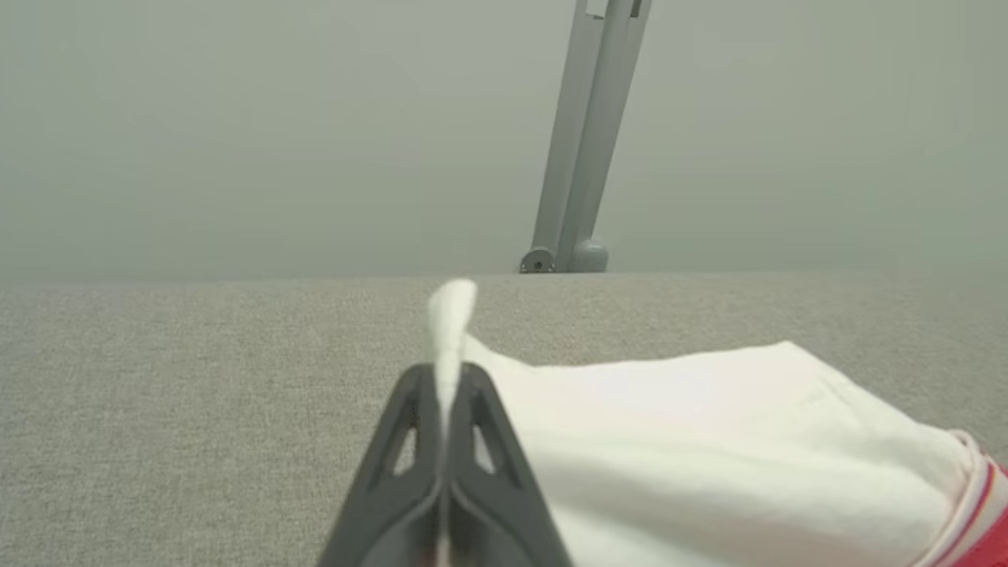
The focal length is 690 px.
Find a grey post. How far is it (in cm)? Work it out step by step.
Location: (599, 58)
Opposite edges: (565, 58), (633, 71)
Span in pixels = √((633 - 565)² + (71 - 58)²) = 69 px
Real span ≈ 6.0 cm
Depth = focal length · real span / span in pixels = 690 · 6.0 / 69 = 60.0 cm
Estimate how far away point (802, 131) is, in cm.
64.5
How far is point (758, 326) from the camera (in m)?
0.362
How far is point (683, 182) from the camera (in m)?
0.658
